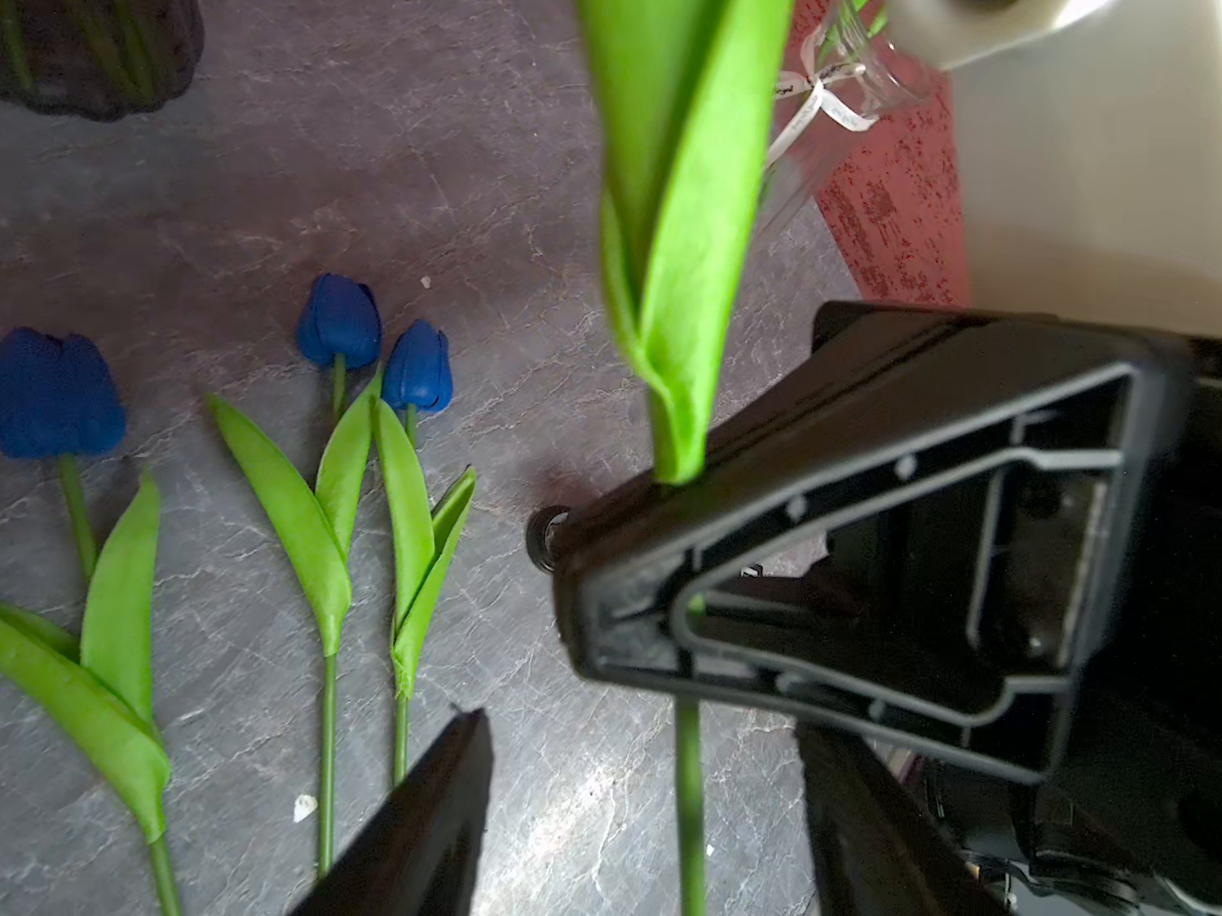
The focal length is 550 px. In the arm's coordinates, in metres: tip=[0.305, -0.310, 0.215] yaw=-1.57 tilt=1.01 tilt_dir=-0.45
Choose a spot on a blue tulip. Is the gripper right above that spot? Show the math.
Blue tulip: pixel (51, 404)
Spot straight below the gripper: (399, 698)
Gap right in the image ~ -0.134 m
Gap up in the image ~ 0.090 m
Image right, in the arm's axes = (cos(yaw), sin(yaw)) = (cos(-1.57), sin(-1.57)) = (0.001, -1.000)
Image up, in the arm's axes = (-sin(yaw), cos(yaw)) = (1.000, 0.001)
Move = gap right * image right + gap up * image up = -0.134 * (0.001, -1.000) + 0.090 * (1.000, 0.001) = (0.090, 0.134) m
Target = tip + move = (0.305, -0.310) + (0.090, 0.134) = (0.395, -0.176) m
Length of the move = sqrt(0.090**2 + 0.134**2) = 0.161 m
Lined up (within 0.02 m)? 0.161 >= 0.02, so no
